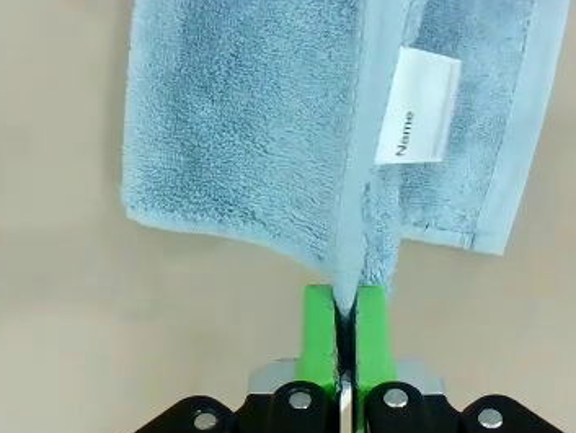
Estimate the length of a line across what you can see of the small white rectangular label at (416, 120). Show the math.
Real size ≈ 4.6 cm
Opposite edges: (407, 163), (432, 53)
Size in pixels = √((432 − 407)² + (163 − 53)²) = 113 px
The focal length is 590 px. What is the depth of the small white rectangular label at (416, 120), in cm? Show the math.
Distance from the camera = focal length × real size / size in pixels = 590 × 4.6 / 113 = 24.0 cm
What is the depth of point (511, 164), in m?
0.257
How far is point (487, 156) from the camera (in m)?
0.255
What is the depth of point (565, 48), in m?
0.245
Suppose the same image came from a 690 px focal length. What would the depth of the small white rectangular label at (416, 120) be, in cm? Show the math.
Distance from the camera = focal length × real size / size in pixels = 690 × 4.6 / 113 = 28.1 cm
